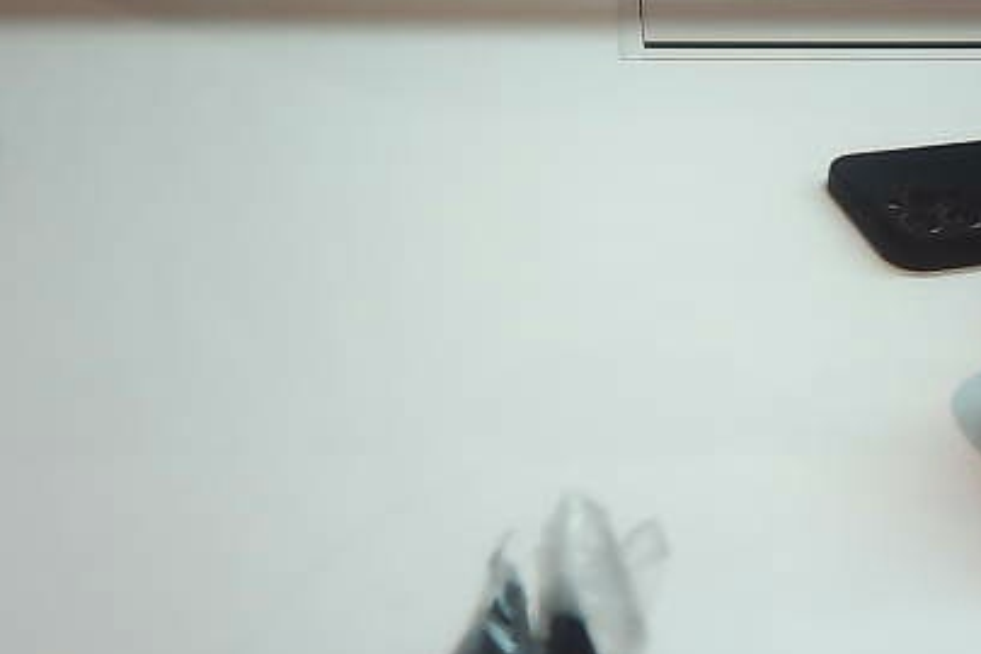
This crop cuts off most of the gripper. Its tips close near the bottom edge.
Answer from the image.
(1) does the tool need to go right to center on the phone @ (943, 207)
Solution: yes
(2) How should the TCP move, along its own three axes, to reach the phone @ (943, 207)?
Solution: 13.1 cm right; 14.6 cm down; 32.7 cm forward
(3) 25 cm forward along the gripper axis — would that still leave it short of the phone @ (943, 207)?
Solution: yes
